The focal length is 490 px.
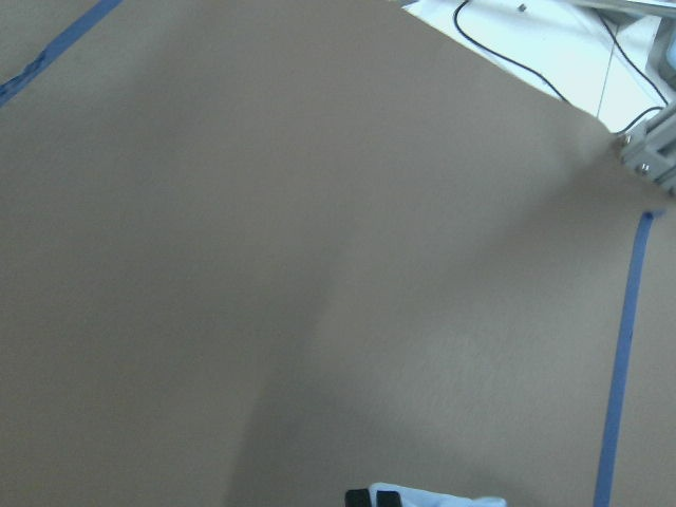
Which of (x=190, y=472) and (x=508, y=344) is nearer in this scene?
(x=190, y=472)

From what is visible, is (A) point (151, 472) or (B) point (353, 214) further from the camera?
(B) point (353, 214)

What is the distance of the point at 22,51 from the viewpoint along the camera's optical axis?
0.282 metres

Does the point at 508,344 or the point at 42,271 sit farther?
the point at 508,344

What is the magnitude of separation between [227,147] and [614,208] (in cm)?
28.4

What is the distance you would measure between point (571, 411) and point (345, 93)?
0.813 feet

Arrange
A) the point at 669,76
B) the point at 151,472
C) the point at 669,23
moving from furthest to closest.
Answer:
1. the point at 669,23
2. the point at 669,76
3. the point at 151,472

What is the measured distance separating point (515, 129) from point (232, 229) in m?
0.231

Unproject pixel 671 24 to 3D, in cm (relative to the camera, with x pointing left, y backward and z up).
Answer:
(-45.8, -67.0, 31.9)

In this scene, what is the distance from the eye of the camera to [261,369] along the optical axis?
0.814 feet

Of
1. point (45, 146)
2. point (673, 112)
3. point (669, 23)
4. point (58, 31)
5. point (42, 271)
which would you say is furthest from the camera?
point (669, 23)

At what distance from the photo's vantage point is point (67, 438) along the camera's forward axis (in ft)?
0.698

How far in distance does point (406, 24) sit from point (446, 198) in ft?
0.509

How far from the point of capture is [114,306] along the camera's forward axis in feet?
0.789

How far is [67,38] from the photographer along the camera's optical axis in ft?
0.963

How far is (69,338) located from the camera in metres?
0.229

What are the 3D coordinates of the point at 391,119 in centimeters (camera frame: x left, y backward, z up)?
(-3.7, -34.1, 9.5)

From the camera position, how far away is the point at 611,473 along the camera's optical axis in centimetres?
27.9

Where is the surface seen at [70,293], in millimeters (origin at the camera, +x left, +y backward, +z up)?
(130, -237, -18)

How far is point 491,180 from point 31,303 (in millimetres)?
287

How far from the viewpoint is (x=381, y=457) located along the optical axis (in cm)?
24.7

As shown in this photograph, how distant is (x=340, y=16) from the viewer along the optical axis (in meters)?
0.367

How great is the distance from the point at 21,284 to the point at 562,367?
29.9cm
